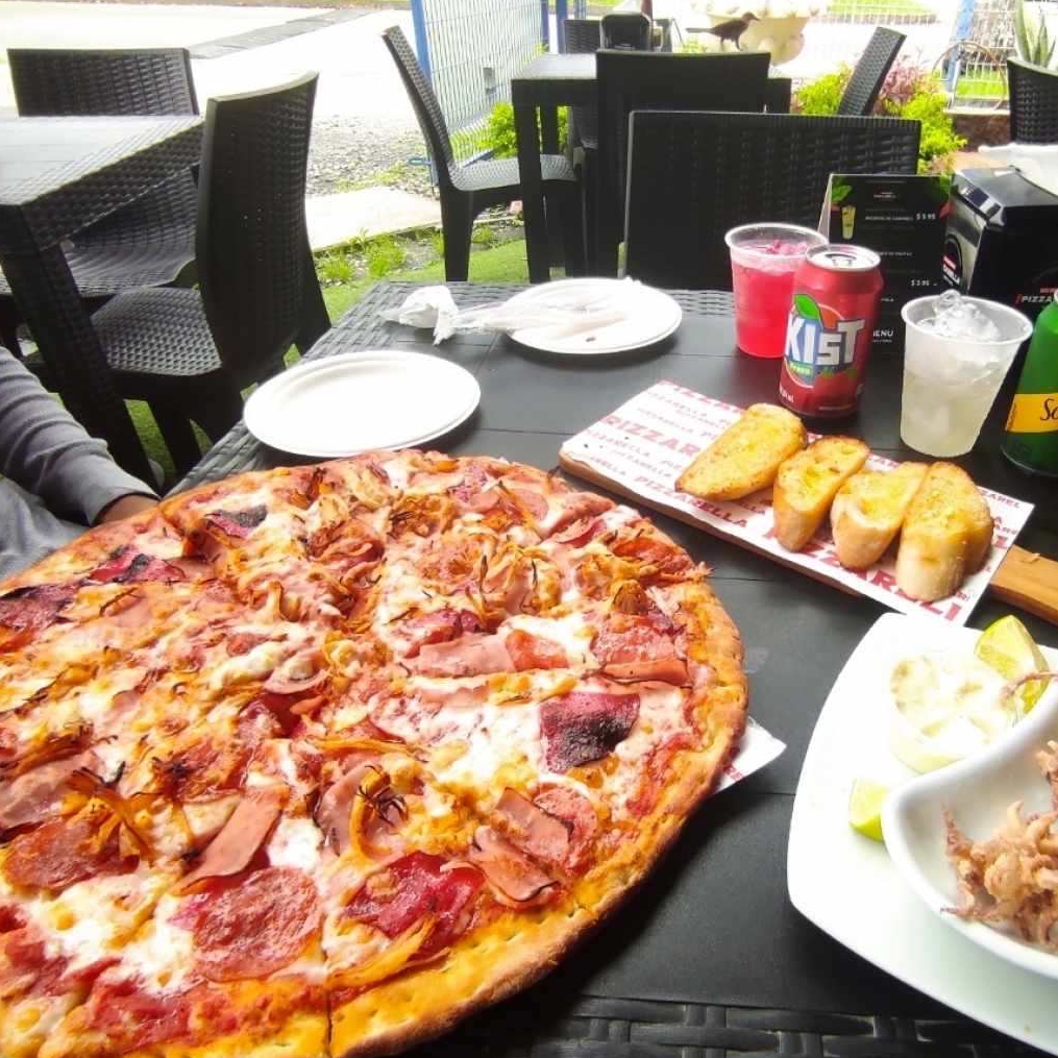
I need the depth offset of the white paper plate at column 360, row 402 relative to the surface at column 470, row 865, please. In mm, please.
274
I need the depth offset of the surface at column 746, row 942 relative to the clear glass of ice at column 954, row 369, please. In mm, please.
-225
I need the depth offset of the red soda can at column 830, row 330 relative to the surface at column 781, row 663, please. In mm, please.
135
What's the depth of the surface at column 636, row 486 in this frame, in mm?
676
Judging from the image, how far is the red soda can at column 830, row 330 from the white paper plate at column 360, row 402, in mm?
333
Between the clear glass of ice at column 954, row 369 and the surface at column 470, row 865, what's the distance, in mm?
429
